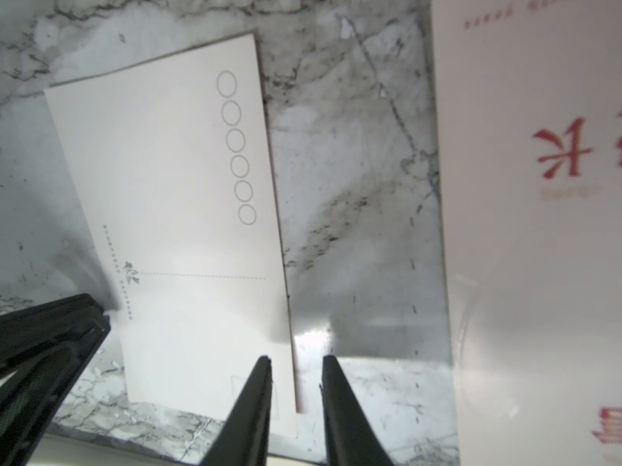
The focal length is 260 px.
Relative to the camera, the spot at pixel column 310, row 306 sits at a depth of 4.1 in.
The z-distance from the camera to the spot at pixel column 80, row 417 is 6.7 in.
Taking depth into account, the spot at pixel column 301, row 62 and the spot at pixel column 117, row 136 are 3.2 in apart.
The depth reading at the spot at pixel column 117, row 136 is 4.0 in.
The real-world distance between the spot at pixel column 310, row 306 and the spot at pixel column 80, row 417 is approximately 7.6 in.
